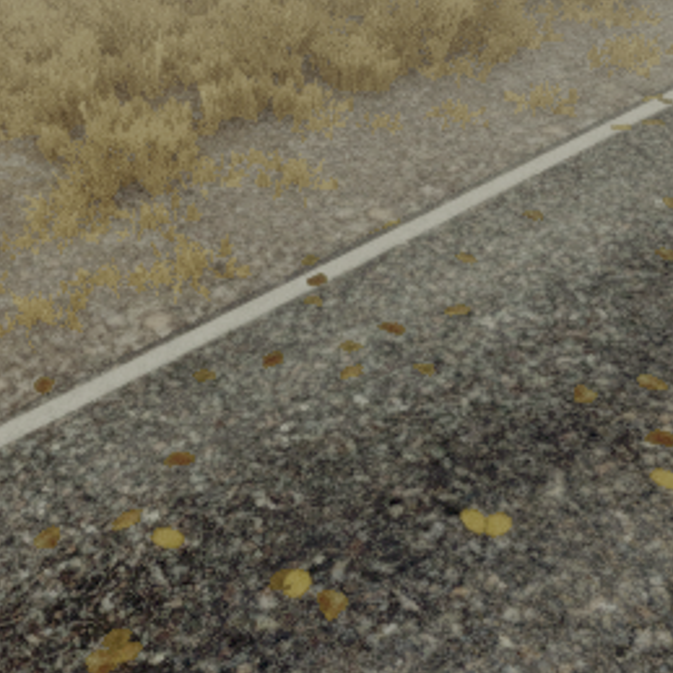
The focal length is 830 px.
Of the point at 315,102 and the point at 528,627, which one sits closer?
the point at 528,627

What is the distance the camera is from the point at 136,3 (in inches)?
336

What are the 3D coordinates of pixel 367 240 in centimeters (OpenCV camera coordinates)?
(17, -63, 597)

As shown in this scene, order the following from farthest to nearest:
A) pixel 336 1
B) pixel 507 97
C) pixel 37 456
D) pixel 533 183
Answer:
1. pixel 336 1
2. pixel 507 97
3. pixel 533 183
4. pixel 37 456

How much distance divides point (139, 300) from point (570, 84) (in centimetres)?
480

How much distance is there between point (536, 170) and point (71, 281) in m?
3.55

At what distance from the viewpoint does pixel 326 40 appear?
26.4ft

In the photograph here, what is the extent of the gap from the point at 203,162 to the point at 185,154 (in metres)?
0.22

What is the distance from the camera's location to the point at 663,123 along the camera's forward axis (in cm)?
736

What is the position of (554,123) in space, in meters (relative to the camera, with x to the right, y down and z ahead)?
(1.73, -1.71, 7.67)

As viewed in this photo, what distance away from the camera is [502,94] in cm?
813

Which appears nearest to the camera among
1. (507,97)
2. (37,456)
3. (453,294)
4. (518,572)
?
(518,572)

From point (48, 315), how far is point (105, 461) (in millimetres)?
1450

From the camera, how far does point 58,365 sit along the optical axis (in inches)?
193

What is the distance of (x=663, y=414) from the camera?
4617mm

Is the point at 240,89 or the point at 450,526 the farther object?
the point at 240,89

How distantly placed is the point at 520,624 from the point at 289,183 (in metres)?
4.16

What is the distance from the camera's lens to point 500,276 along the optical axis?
5586 millimetres

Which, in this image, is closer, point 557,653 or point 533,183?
point 557,653

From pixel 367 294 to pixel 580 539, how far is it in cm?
210

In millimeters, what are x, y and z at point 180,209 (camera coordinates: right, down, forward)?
(-1219, -947, 6405)

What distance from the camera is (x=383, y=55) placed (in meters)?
8.19

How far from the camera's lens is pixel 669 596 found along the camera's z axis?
371 cm
